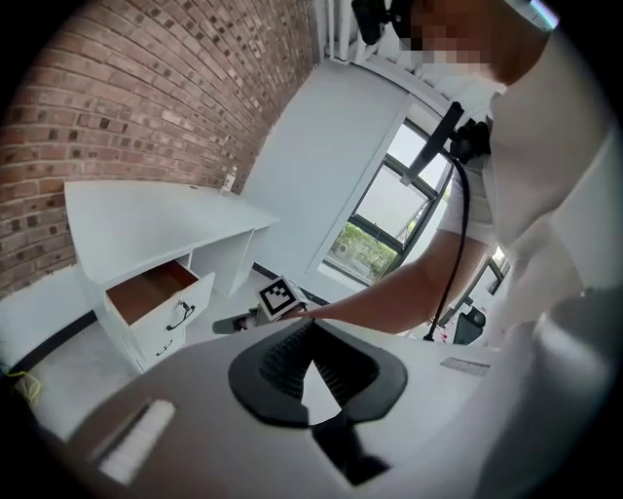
From the look of it, point (221,211) is 0.73 metres from the camera.
Between point (322,235) and point (246,161), the distance is 1.10 metres.
Relative to the camera, point (316,225) sits at a depth of 1.55 metres.
Between point (347,134) and point (200,267), the nearer to the camera turns out to be point (200,267).
Checking point (246,161) against point (238,250), the one with less depth is point (238,250).
Point (322,235) appears at a camera distance of 1.58 metres.
